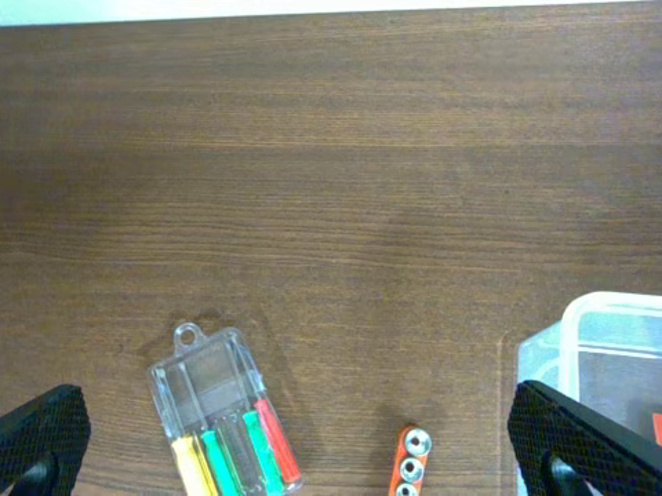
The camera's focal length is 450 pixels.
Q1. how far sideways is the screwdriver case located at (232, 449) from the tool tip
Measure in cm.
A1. left by 4.6

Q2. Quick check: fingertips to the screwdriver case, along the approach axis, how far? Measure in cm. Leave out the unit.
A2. 13.8

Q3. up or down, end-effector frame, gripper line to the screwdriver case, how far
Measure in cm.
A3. down by 17.9

